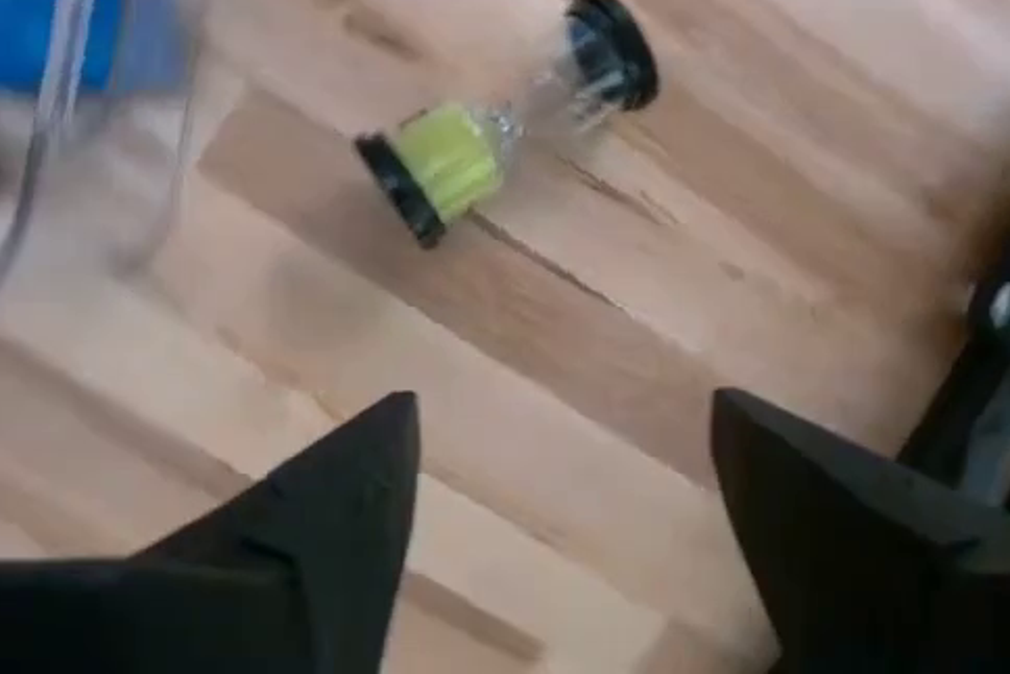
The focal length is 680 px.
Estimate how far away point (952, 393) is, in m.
0.276
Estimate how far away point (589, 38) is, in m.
0.229
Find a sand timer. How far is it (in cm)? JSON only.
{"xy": [443, 159], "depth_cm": 23.0}
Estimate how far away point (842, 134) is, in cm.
28.0
